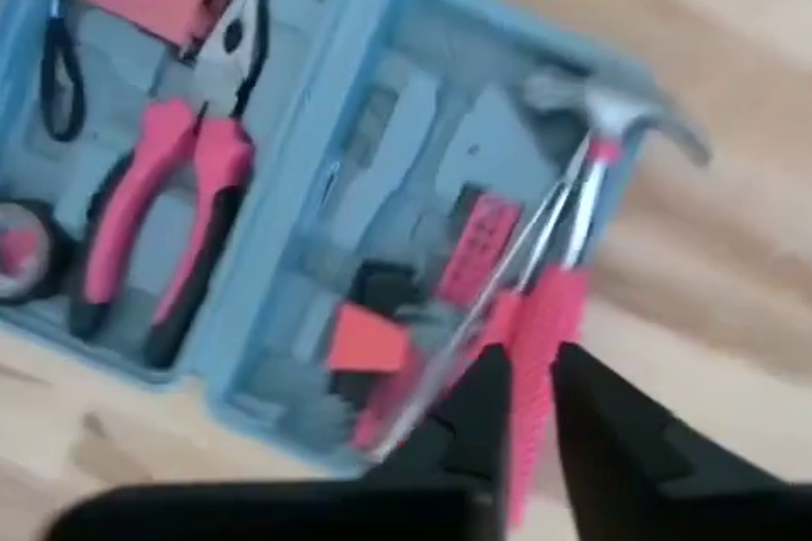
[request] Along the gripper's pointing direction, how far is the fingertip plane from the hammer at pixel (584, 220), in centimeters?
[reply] 12.6 cm
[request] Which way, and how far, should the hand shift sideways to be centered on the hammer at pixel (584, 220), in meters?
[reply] Right 0.029 m
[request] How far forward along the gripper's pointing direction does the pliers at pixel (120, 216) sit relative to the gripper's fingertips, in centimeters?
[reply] 12.2 cm
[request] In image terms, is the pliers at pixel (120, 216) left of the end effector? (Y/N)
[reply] Y
